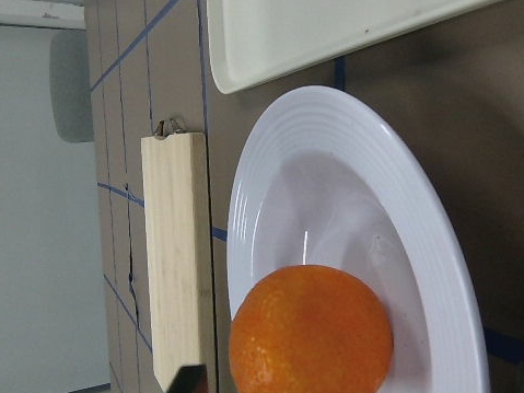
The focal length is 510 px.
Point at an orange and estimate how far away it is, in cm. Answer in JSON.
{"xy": [312, 344], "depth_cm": 20.3}
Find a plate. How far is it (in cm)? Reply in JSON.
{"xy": [332, 191], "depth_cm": 25.7}
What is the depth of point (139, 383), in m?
0.910
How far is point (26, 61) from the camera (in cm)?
206.3
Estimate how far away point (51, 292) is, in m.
2.151
